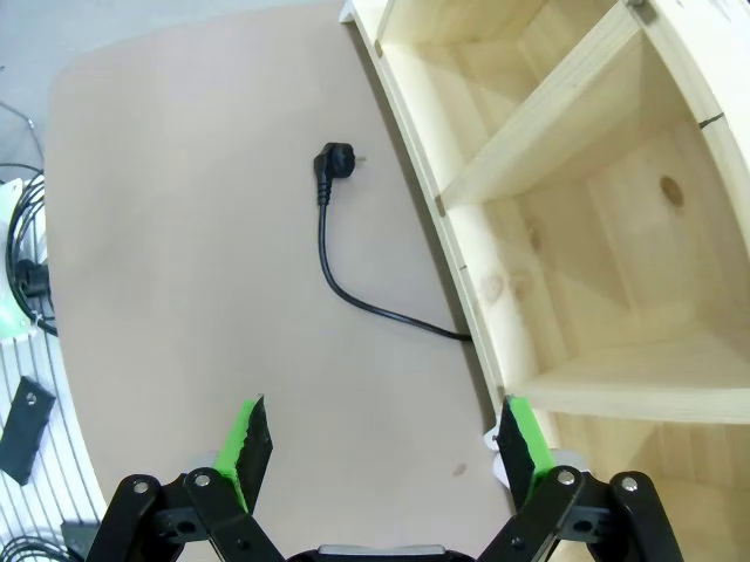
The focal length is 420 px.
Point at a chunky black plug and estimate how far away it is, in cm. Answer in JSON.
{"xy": [334, 163], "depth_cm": 40.7}
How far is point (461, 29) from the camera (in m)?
0.397
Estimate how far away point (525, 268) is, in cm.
38.2
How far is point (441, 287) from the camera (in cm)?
43.5
